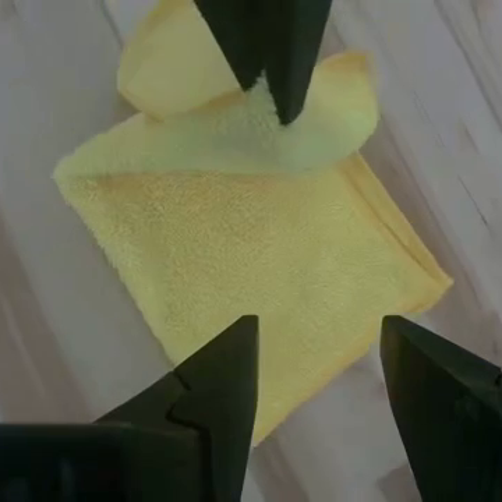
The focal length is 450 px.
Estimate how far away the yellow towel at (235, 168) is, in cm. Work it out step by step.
Real size ~ 21.2 cm
Edges: (134, 39), (372, 341)
Apparent size = sqrt((372 - 134)**2 + (341 - 39)**2) = 385 px
Distance from the camera = focal length * real size / apparent size = 450 * 21.2 / 385 = 24.8 cm
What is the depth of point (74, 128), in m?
0.235
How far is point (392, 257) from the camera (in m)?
0.264
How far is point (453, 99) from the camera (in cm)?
29.2
